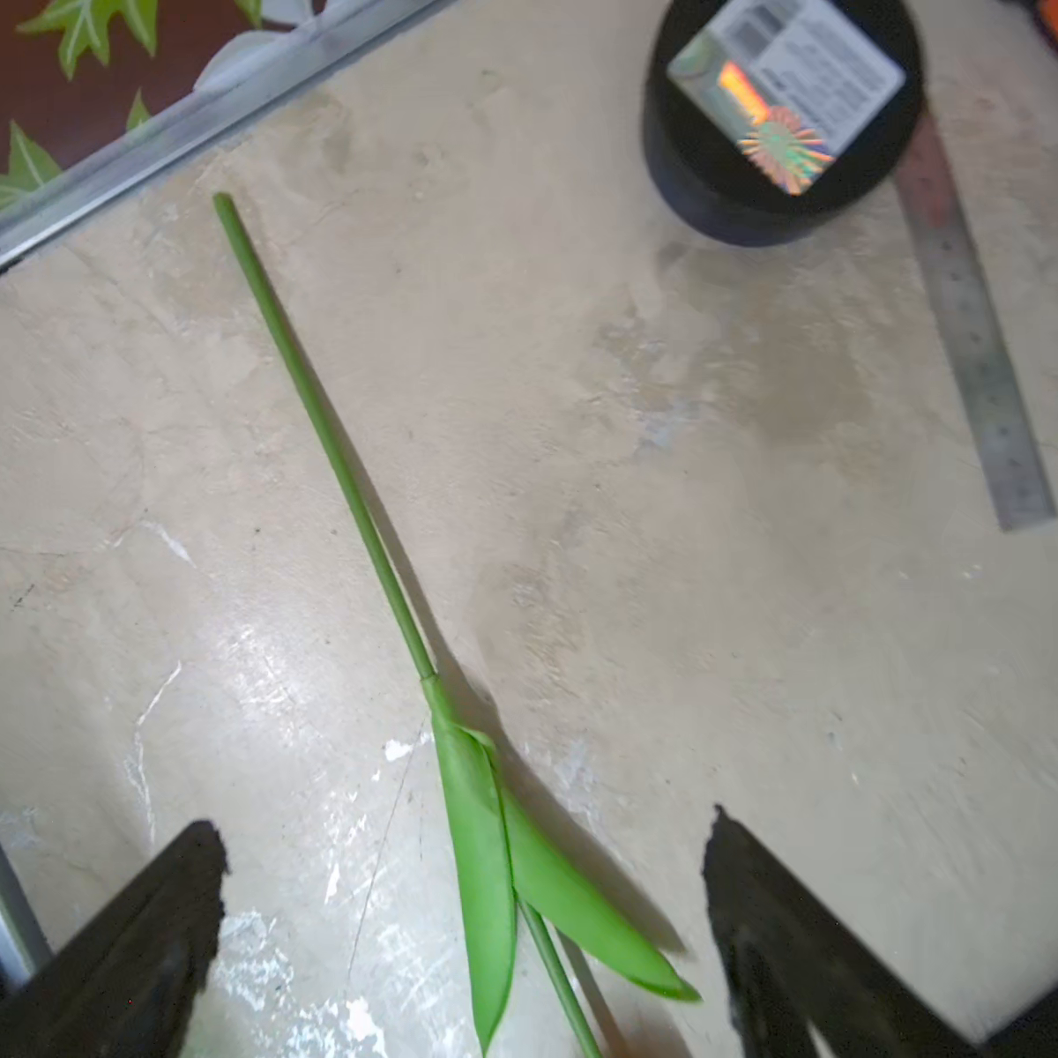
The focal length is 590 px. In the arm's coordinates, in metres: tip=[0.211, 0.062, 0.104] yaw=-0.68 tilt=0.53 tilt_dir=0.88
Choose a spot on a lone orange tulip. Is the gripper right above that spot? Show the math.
Lone orange tulip: pixel (324, 440)
Going straight down, the gripper lands at: (469, 704)
Error right in the image ≈ -0.046 m
Error up in the image ≈ 0.080 m
Image right, in the arm's axes = (cos(yaw), sin(yaw)) = (cos(-0.68), sin(-0.68)) = (0.778, -0.629)
Image up, in the arm's axes = (-sin(yaw), cos(yaw)) = (0.629, 0.778)
Move = error right * image right + error up * image up = -0.046 * (0.778, -0.629) + 0.080 * (0.629, 0.778) = (0.015, 0.091) m
New position = tip + move = (0.211, 0.062) + (0.015, 0.091) = (0.226, 0.153) m
Length of the move = sqrt(0.015^2 + 0.091^2) = 0.092 m
Lined up (within 0.02 m)? 0.092 >= 0.02, so no
